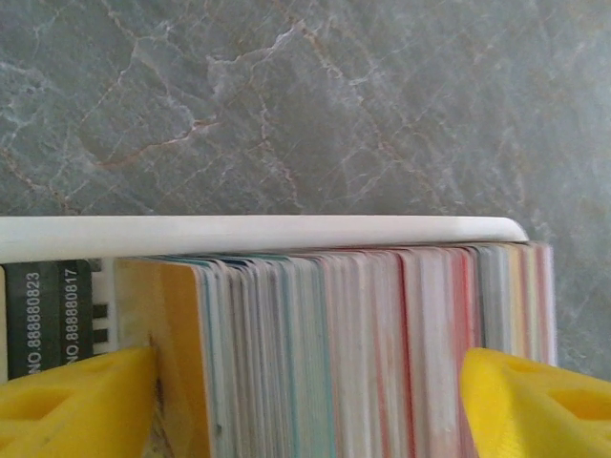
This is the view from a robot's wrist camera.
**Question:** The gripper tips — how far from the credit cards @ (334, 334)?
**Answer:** 1.2 cm

